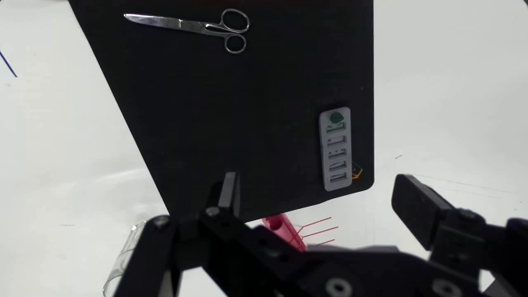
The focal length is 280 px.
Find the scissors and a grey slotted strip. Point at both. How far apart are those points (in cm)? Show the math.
Scissors: pixel (189, 26), depth: about 36.2 cm
Grey slotted strip: pixel (336, 148), depth: about 46.8 cm
Gap across the image: about 26.7 cm
Depth gap = 46.8 - 36.2 = 10.6 cm
Straight-line distance = sqrt(gap across the image^2 + depth gap^2) = sqrt(26.7^2 + 10.6^2) = 28.7 cm
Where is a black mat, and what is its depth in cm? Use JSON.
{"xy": [248, 103], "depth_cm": 41.9}
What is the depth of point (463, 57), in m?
0.439
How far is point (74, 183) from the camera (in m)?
0.440
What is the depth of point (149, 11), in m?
0.349
